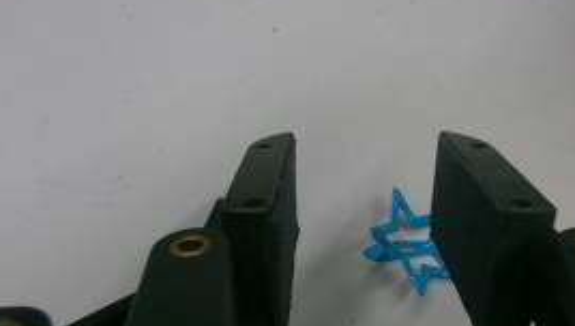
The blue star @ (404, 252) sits 12.6 centimetres from the camera.
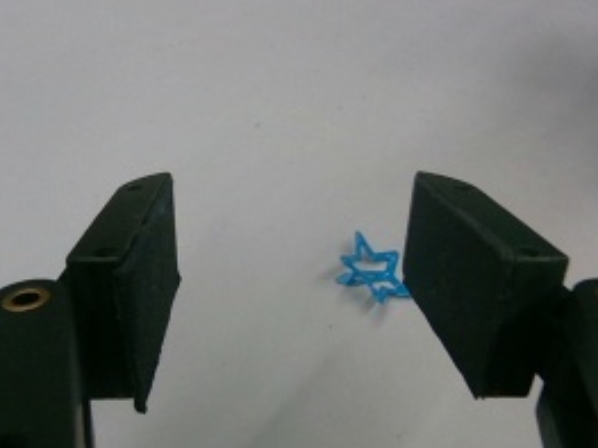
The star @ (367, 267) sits 18.8 centimetres from the camera.
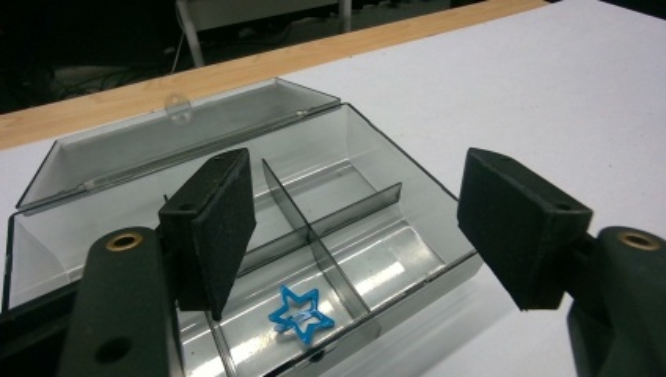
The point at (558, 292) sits 7.9 centimetres from the camera.
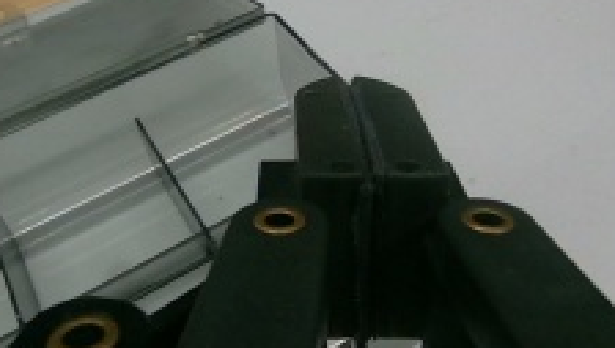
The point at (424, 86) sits 25.8 centimetres from the camera.
